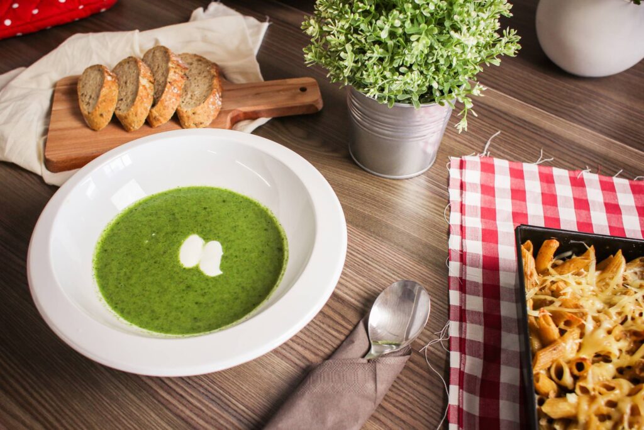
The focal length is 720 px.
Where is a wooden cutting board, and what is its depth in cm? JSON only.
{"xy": [234, 109], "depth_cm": 80.3}
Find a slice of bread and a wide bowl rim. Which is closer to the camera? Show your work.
Slice of bread: pixel (165, 83), depth ~ 78.1 cm
Wide bowl rim: pixel (194, 345), depth ~ 53.7 cm
Compare the depths: 53.7 < 78.1
Closer: wide bowl rim
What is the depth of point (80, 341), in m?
0.535
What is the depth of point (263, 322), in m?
0.548
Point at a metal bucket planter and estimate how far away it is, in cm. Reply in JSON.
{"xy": [394, 136], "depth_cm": 69.4}
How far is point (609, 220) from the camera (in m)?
0.711
